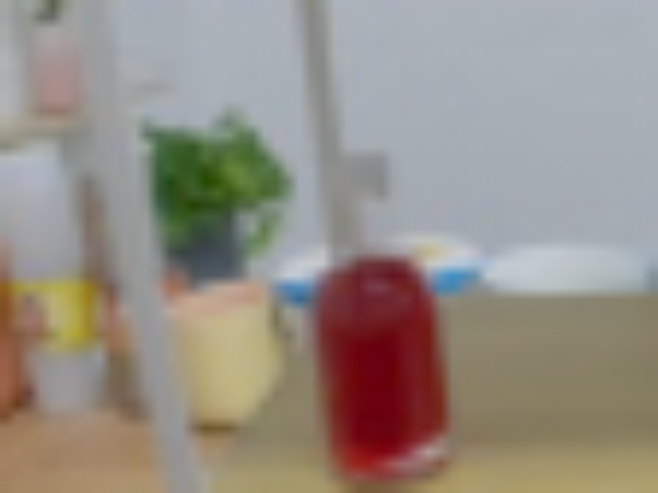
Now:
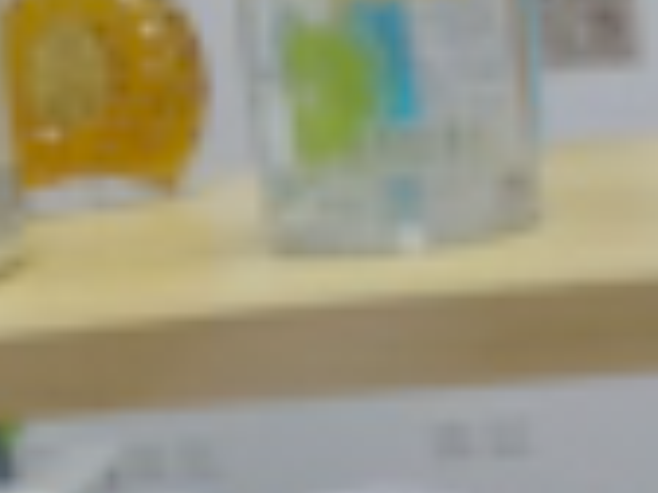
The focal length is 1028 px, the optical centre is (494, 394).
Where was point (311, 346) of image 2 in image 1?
out of view
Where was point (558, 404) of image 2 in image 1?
out of view
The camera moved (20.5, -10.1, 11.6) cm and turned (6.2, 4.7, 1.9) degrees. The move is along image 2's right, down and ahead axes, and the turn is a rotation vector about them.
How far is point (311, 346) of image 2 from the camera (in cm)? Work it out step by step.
In image 1: out of view, so can't triangulate
Estimated depth ≈ 10.8 cm
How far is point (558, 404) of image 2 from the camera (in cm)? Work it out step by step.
In image 1: out of view, so can't triangulate
Estimated depth ≈ 208.9 cm
